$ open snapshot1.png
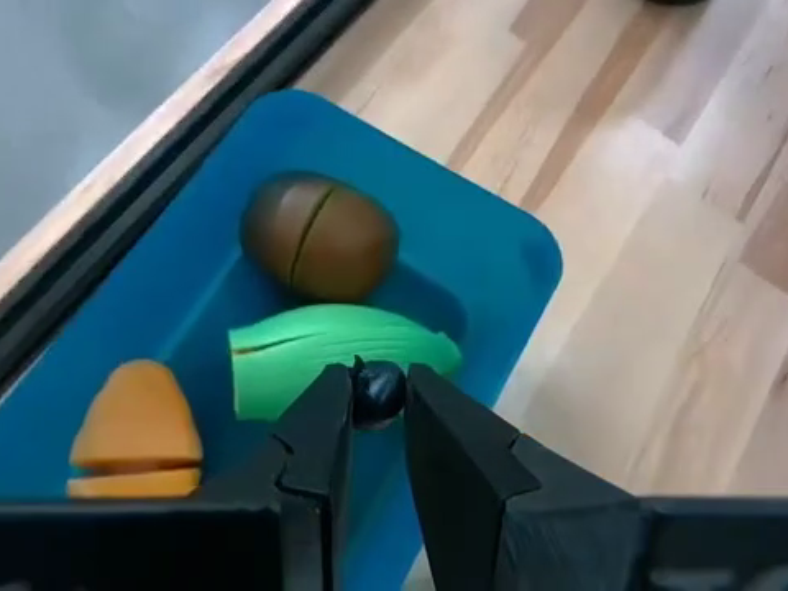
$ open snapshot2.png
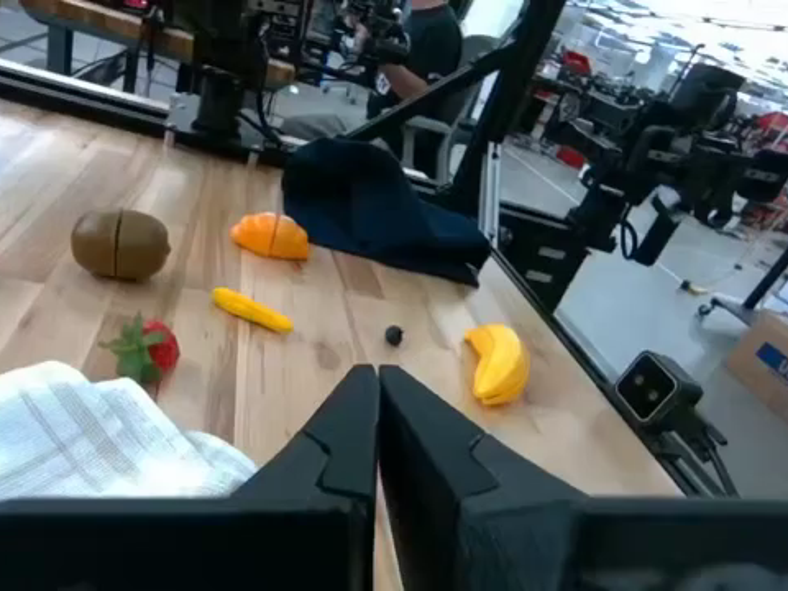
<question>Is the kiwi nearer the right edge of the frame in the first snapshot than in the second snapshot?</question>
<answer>yes</answer>
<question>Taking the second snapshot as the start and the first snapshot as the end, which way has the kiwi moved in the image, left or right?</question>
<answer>right</answer>
